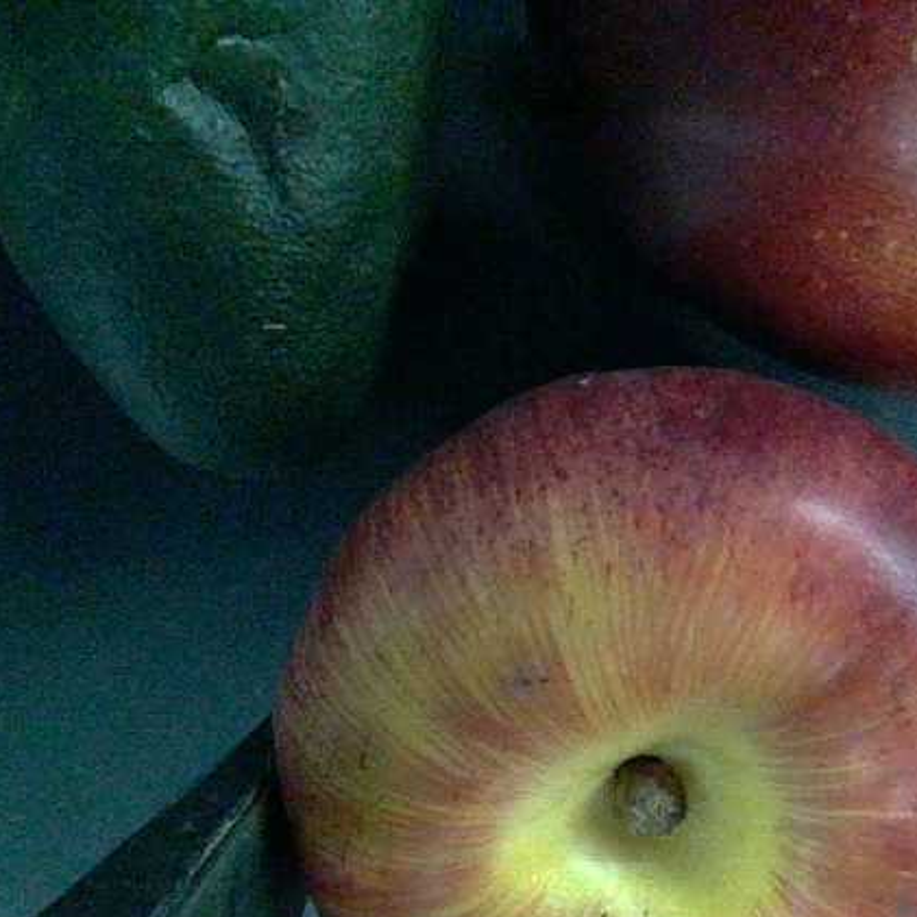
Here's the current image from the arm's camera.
Distance from the claw tips to the dull green oval fruit at (194, 168) is estimated at 7.5 cm.
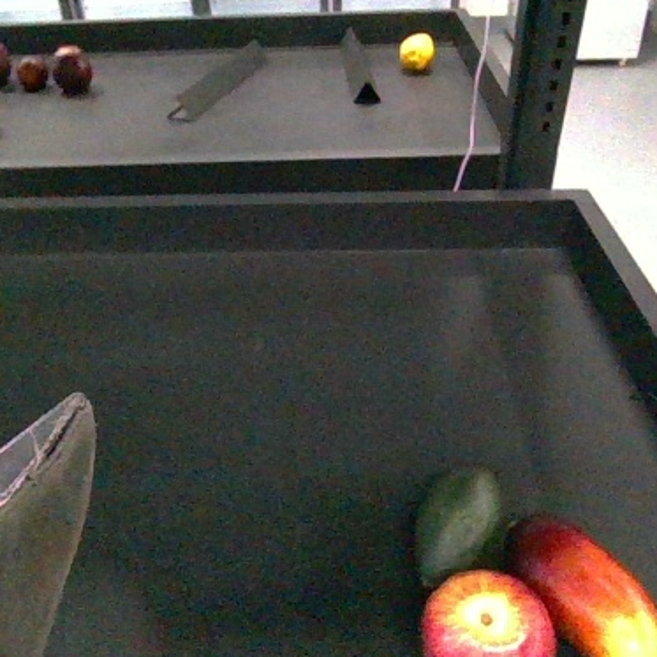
Distance from the claw tips to the dull green oval fruit at (458, 513) is estimated at 43.4 cm.
